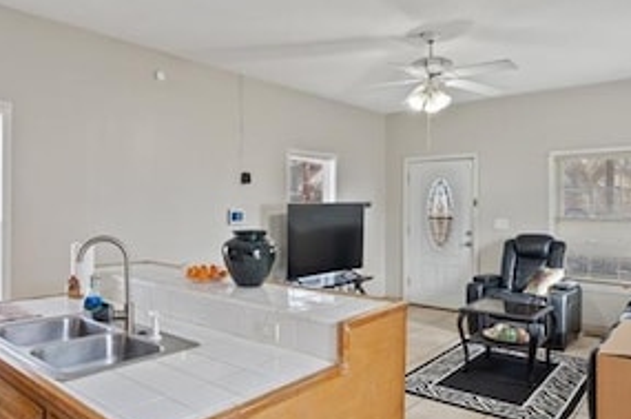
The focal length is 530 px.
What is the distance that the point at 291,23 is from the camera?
362 centimetres

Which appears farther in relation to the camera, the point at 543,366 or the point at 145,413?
the point at 543,366

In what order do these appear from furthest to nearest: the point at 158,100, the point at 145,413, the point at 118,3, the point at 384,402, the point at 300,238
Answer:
the point at 300,238 > the point at 158,100 > the point at 118,3 > the point at 384,402 > the point at 145,413

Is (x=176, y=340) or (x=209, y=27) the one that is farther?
(x=209, y=27)

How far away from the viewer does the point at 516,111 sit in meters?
6.14

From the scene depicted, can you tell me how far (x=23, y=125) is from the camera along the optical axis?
11.0 ft

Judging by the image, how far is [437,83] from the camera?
421 cm

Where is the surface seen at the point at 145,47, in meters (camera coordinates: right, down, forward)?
(-1.40, -1.31, 4.12)

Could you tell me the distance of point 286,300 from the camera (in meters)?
2.04

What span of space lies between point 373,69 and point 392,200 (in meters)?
2.64

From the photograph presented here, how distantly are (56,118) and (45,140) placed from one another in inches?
7.1

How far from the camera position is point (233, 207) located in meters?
5.05

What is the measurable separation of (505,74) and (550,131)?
1208 mm

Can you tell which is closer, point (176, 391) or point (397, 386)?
point (176, 391)

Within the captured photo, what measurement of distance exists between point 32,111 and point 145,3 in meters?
1.06

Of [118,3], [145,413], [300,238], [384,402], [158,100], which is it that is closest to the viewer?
[145,413]

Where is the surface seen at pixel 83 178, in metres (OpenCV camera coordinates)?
(-1.71, -0.23, 3.70)

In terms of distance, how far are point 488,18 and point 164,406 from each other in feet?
10.6

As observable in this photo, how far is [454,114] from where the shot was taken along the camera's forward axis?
21.5ft

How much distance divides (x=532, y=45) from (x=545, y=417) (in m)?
2.71

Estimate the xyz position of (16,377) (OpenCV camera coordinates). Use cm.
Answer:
(-92, 51, 155)

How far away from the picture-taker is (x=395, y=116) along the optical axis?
7128 mm

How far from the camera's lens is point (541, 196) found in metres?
6.01
